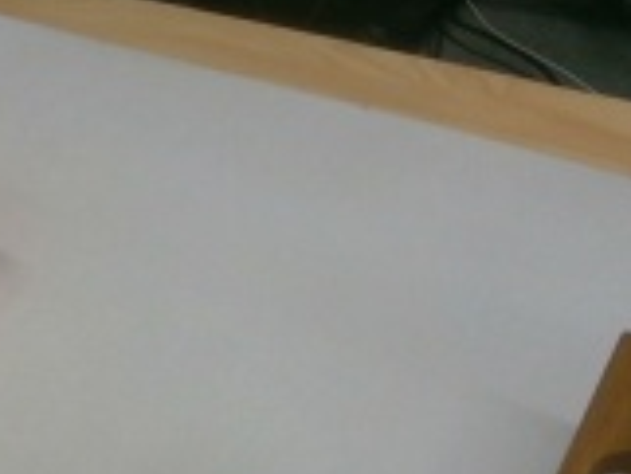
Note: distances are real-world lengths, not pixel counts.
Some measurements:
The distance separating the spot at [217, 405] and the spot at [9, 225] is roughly 164 mm.
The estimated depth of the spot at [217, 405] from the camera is 309 mm.
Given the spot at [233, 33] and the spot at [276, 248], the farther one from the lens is the spot at [233, 33].
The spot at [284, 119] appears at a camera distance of 466 mm.
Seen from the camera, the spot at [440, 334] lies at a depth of 331 mm.
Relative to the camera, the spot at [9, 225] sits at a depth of 406 mm.
